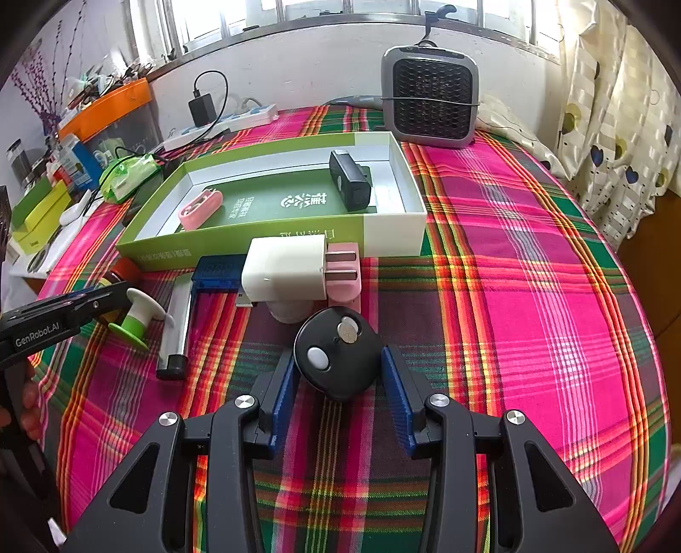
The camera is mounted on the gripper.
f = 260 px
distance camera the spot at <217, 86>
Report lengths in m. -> Somewhere near 0.434 metres.
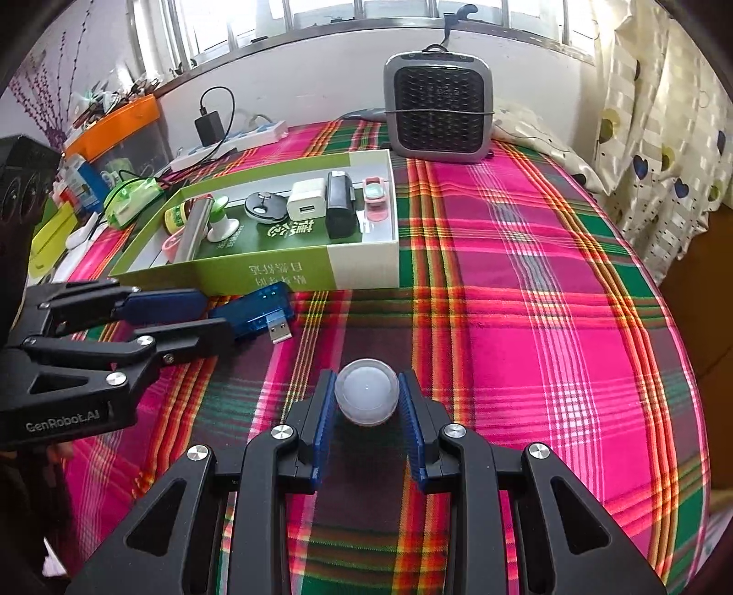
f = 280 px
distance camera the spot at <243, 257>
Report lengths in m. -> Somewhere near 0.149 metres.
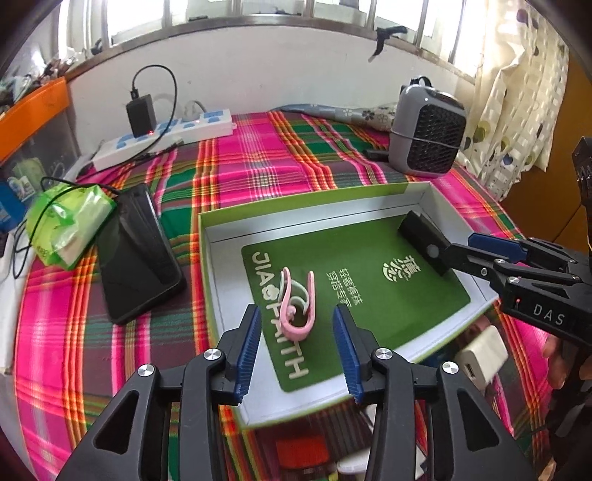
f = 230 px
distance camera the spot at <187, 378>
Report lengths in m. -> Somewhere near 0.062 metres.
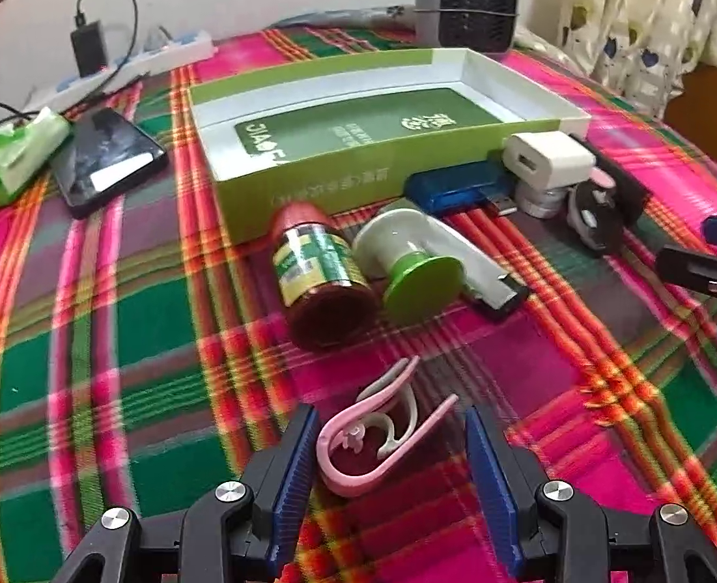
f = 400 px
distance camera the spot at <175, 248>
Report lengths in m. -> Somewhere near 0.180 metres.
